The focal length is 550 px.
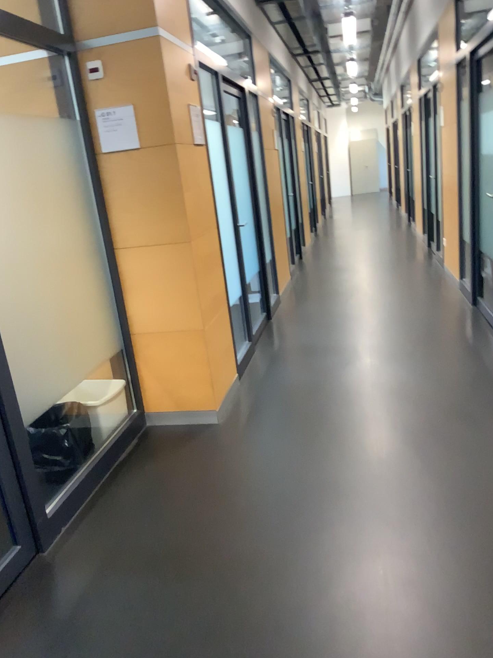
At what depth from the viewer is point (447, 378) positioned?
345 cm

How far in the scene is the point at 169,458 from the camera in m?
2.90

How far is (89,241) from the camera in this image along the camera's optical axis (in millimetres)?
3041

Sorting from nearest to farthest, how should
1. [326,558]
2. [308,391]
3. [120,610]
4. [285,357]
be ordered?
[120,610]
[326,558]
[308,391]
[285,357]

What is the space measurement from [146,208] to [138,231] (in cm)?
13

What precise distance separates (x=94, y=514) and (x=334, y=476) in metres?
1.10

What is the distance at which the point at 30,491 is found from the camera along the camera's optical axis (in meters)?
2.20

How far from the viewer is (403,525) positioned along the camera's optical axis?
7.09 feet

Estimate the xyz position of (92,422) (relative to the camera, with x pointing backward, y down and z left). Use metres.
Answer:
(-3.02, 0.51, 0.85)

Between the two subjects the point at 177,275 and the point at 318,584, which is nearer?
the point at 318,584

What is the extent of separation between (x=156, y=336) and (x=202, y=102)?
1553mm

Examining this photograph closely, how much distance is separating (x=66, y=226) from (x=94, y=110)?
24.3 inches

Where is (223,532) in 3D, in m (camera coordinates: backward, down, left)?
(-2.24, 0.83, 0.09)

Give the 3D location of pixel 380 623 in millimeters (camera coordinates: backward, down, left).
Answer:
(-1724, 925, -422)

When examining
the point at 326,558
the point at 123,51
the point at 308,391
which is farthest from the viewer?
the point at 308,391

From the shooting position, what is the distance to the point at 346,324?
15.7 feet

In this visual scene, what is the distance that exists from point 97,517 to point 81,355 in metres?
0.79

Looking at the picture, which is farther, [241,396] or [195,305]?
[241,396]

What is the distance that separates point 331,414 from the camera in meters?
3.17

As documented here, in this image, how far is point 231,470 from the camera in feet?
8.88

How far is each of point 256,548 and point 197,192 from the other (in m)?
1.87

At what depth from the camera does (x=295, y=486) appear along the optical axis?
251cm

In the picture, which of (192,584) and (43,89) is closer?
(192,584)
